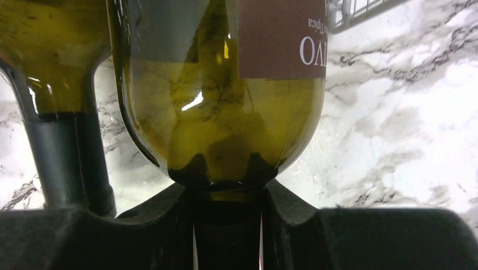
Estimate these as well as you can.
- lateral gap to the bottle located at (55,46) (centimetres; positive means left): 6.5
